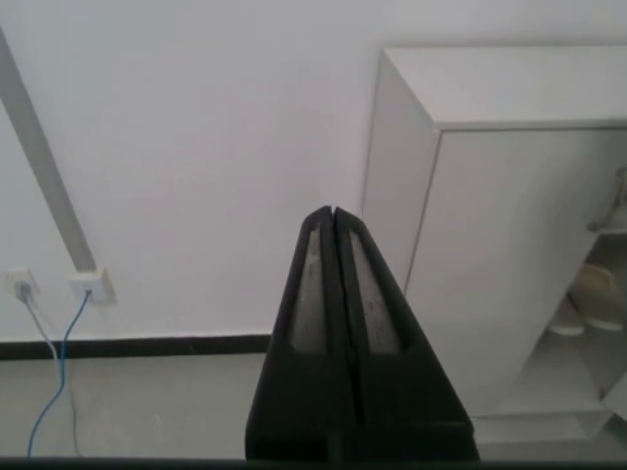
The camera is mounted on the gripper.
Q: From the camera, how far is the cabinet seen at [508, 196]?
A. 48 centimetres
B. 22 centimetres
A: A
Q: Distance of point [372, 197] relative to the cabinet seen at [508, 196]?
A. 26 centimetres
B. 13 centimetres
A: A
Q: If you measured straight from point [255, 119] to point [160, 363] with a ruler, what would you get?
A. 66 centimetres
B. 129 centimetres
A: A
